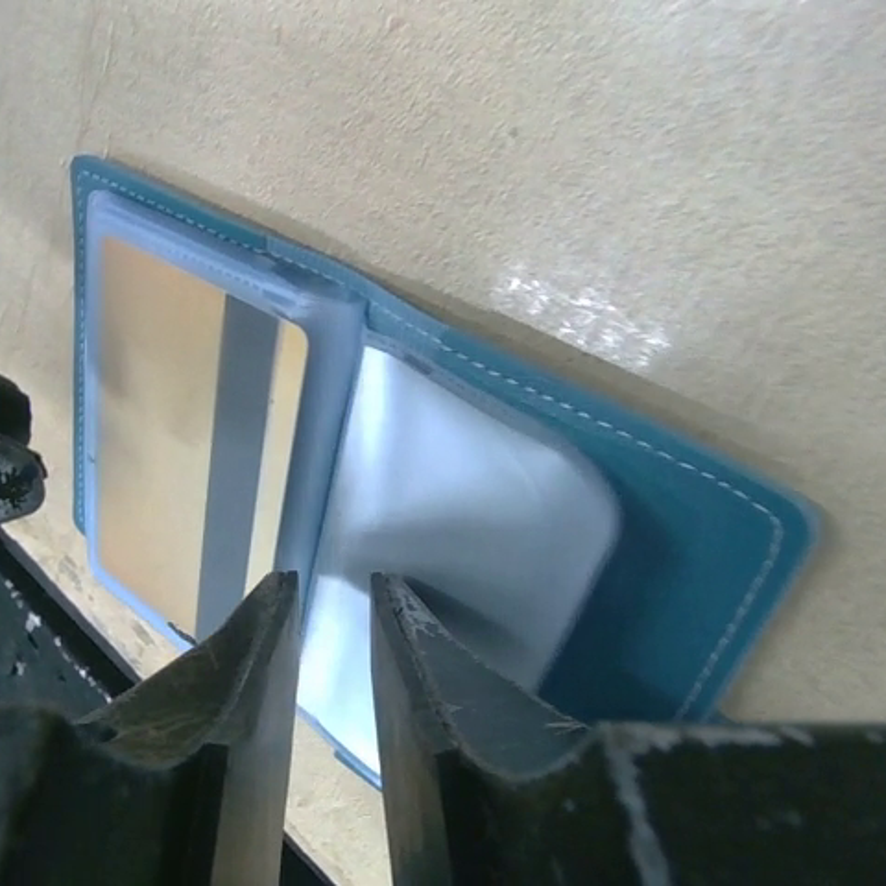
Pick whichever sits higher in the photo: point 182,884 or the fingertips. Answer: The fingertips.
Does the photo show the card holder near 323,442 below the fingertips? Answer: No.
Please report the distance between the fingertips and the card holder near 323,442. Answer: About 0.029 m.
